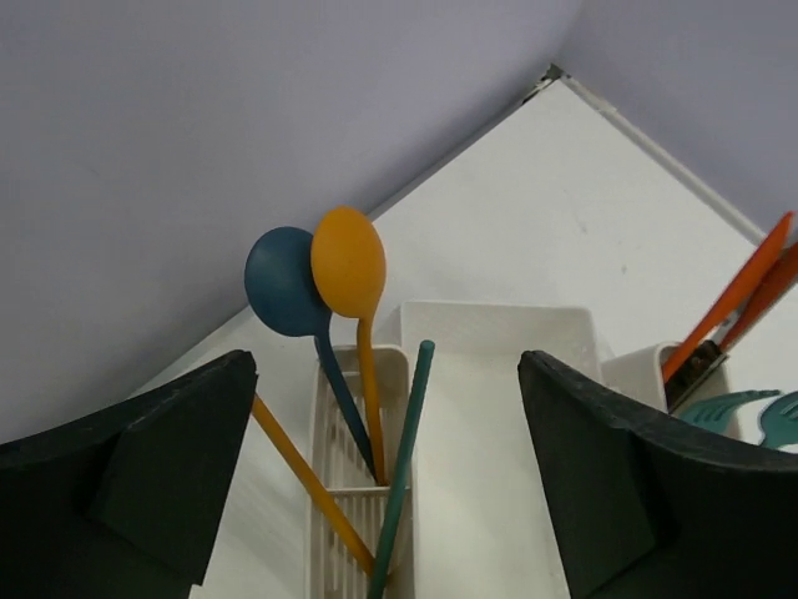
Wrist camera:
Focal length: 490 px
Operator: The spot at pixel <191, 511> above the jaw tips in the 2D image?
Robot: No.
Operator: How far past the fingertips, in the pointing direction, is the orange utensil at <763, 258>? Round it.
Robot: 0.06 m.
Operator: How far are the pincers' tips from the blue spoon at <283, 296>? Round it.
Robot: 0.06 m.
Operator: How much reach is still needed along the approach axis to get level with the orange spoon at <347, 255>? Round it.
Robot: 0.05 m.
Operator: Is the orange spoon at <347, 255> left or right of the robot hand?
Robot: Left.
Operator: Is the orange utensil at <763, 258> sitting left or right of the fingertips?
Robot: Right.
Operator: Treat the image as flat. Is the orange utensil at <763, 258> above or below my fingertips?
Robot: Above.
